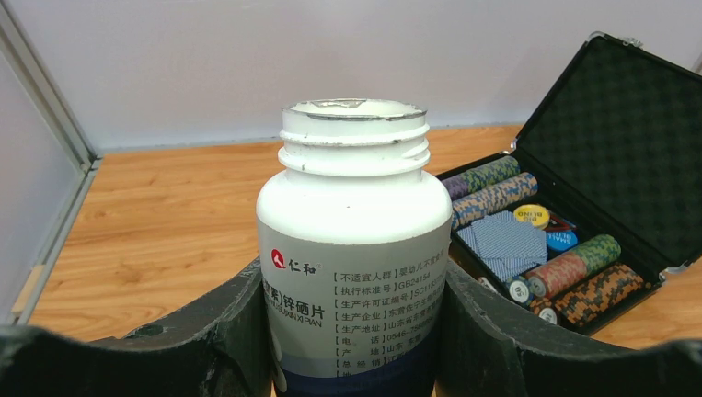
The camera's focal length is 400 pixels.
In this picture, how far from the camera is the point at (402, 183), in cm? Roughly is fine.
about 9 cm
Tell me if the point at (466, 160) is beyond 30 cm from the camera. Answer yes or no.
yes
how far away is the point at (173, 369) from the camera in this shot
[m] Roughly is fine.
about 0.05 m
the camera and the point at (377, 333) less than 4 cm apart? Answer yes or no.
no
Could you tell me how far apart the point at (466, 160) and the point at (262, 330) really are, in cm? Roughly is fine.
about 65 cm
